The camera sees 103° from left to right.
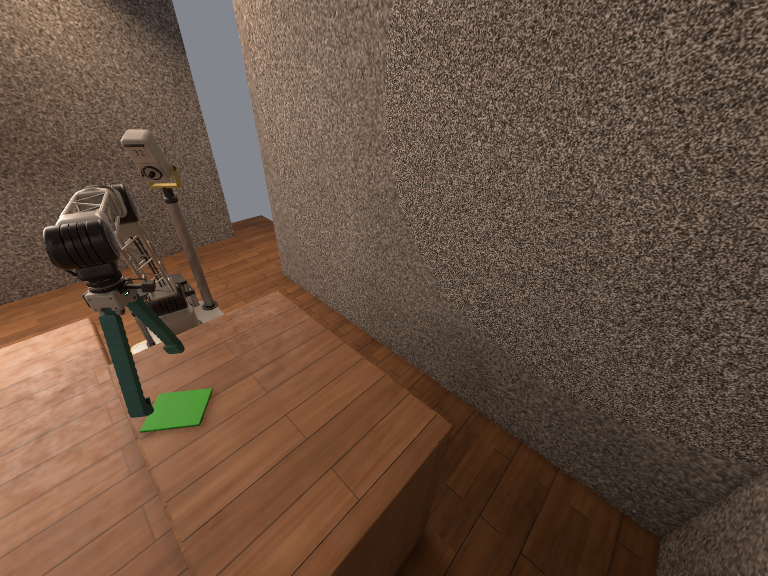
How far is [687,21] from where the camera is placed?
0.782 metres

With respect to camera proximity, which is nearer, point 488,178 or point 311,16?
point 488,178

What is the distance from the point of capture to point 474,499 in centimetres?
151.7

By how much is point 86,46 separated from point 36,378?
9.062 feet

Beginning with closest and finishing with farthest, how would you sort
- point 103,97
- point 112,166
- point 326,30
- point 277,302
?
point 277,302
point 326,30
point 103,97
point 112,166

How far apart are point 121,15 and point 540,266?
3.670 m

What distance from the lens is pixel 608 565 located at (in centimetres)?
132.3

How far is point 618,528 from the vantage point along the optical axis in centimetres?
143.5

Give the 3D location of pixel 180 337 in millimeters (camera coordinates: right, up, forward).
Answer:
(-794, -193, 1195)

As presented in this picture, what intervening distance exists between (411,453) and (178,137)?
363.3 cm

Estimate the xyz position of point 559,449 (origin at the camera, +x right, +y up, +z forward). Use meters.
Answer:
(0.919, -0.845, 1.603)

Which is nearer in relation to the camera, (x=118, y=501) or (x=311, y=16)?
(x=118, y=501)

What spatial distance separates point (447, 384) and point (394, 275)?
80.5 cm

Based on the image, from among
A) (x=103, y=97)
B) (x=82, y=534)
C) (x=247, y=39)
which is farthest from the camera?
(x=103, y=97)

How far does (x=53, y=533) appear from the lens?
0.761 metres

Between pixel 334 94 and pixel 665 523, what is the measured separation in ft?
8.659

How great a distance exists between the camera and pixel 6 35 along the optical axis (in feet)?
6.967

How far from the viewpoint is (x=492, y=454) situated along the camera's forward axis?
1703 mm

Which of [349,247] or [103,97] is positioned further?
[103,97]

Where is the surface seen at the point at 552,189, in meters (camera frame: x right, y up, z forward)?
(0.631, 0.369, 1.146)

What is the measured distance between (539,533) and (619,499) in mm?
436

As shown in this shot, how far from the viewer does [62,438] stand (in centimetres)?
95.6

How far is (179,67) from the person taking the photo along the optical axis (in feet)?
9.332
